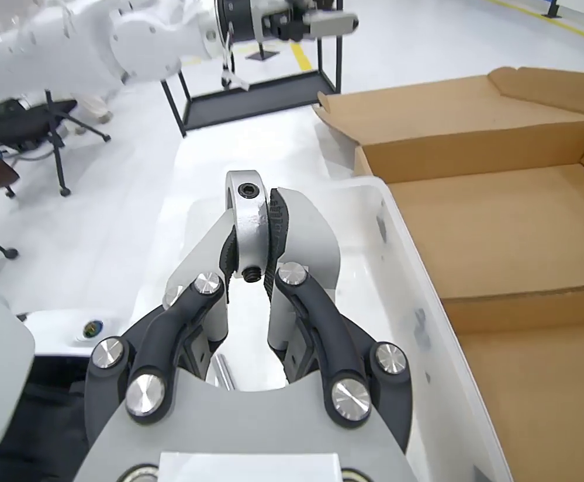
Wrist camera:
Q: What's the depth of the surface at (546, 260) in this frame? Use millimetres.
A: Roughly 307 millimetres
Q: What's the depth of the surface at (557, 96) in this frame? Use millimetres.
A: Roughly 387 millimetres
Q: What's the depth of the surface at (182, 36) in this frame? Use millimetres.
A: Roughly 291 millimetres
